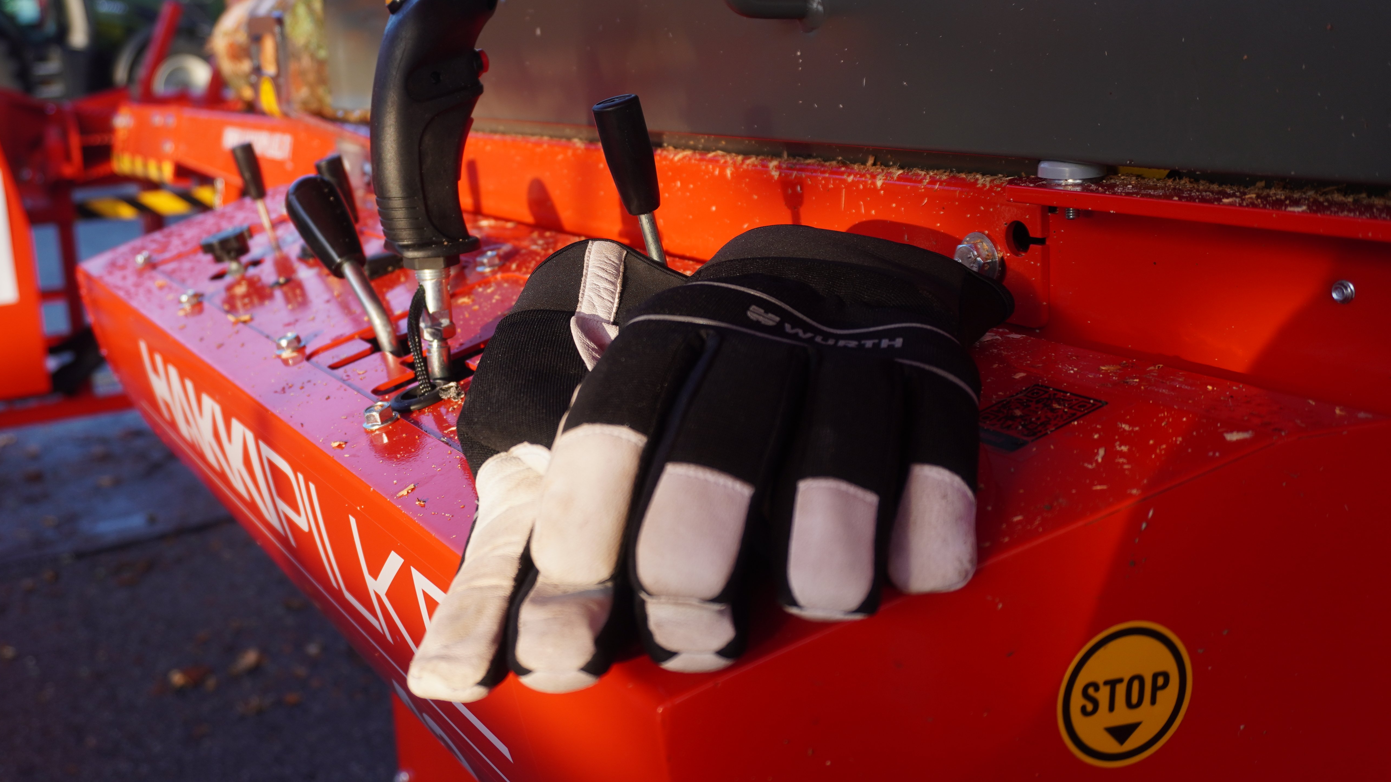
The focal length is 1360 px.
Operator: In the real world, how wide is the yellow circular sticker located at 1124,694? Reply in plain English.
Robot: About 2.1 inches, judging by the image.
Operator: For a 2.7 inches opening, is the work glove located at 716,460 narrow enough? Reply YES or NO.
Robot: NO
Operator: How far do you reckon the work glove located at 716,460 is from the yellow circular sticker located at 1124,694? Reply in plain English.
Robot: roughly 6.9 inches
